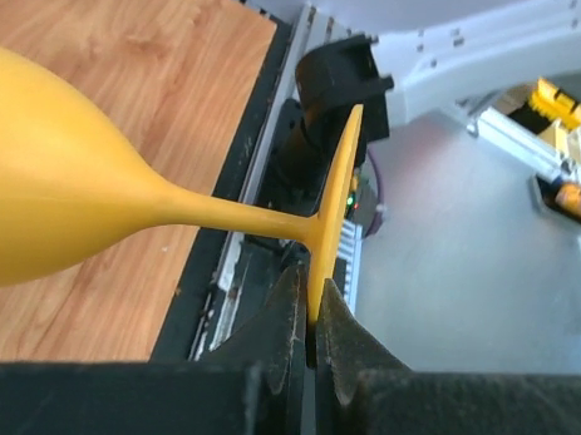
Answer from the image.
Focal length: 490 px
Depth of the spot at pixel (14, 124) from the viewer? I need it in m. about 0.126 m
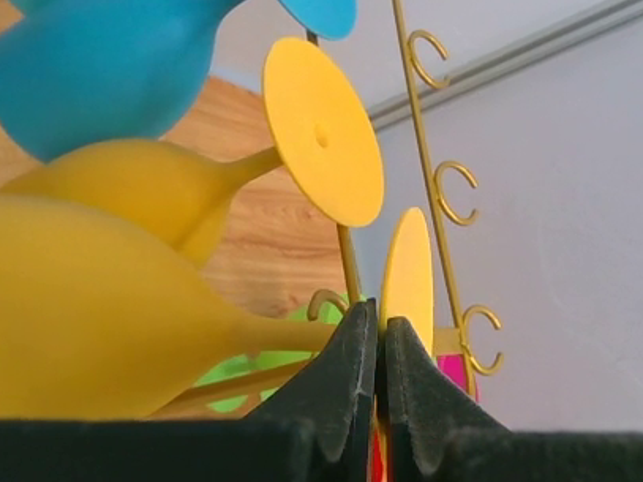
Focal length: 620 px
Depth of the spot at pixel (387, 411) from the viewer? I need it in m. about 0.087 m
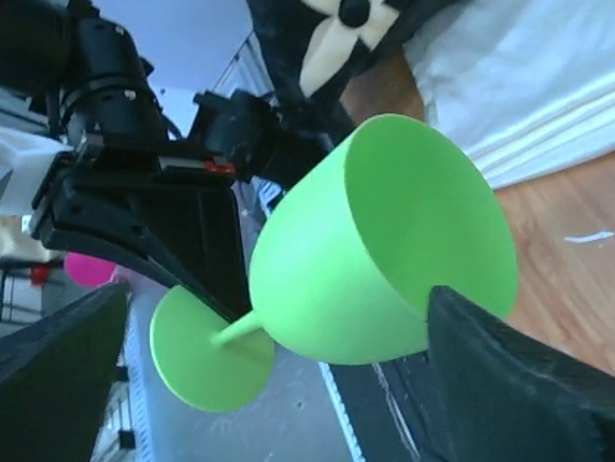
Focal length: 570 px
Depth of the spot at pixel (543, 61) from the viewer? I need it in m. about 0.444 m
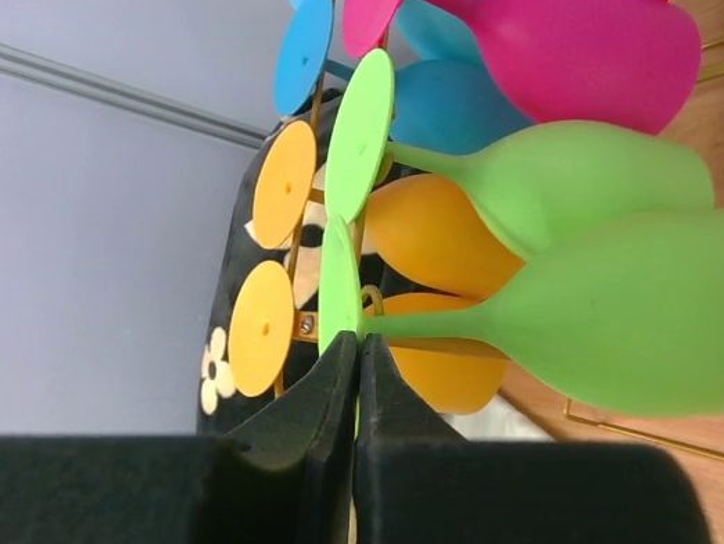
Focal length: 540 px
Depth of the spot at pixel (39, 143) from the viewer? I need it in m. about 0.805 m
